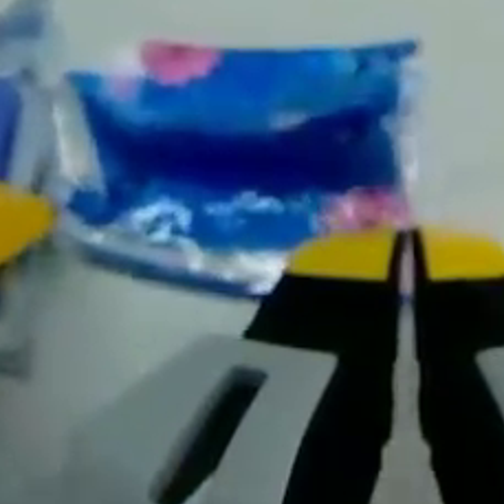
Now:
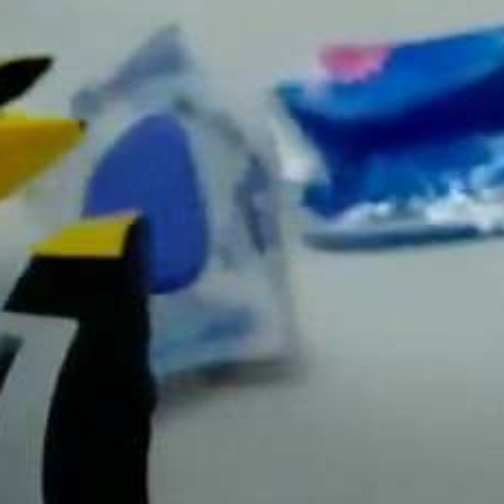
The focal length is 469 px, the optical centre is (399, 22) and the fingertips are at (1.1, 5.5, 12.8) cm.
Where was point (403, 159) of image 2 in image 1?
[185, 186]
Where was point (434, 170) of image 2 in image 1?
[215, 205]
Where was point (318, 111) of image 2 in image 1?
[108, 110]
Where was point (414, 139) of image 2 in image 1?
[203, 167]
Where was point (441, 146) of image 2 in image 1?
[231, 181]
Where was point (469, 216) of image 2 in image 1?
[233, 269]
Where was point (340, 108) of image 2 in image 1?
[132, 113]
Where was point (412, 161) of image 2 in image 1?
[194, 190]
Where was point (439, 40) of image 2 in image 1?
[278, 53]
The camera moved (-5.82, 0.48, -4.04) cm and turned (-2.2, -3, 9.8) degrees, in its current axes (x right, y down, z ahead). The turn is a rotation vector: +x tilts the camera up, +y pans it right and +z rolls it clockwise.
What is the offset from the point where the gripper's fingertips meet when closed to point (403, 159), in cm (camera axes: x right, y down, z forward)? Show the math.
Match in image 1: (185, 186)
Lens distortion: too large to triangulate
Estimated depth: about 18.7 cm
Right of the camera = (x - centre x) * depth / focal length = (403 - 399) * 18.7 / 469 = 0.2 cm
Down from the camera = (y - centre y) * depth / focal length = (159 - 22) * 18.7 / 469 = 5.5 cm
Offset = (right, down, depth) - fingertips = (0.2, 5.5, 18.7) - (1.1, 5.5, 12.8) = (-0.9, 0.0, 5.9) cm
If I closed now, would that point be between the fingertips? no
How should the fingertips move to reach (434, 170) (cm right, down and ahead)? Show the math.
Match in image 1: (215, 205)
Lens distortion: too large to triangulate
Estimated depth: about 18.2 cm
Right of the camera: about 1.4 cm
Down from the camera: about 6.0 cm
Offset = (right, down, depth) - fingertips = (1.4, 6.0, 18.2) - (1.1, 5.5, 12.8) = (0.3, 0.5, 5.4) cm
If I closed now, would that point be between the fingertips? no
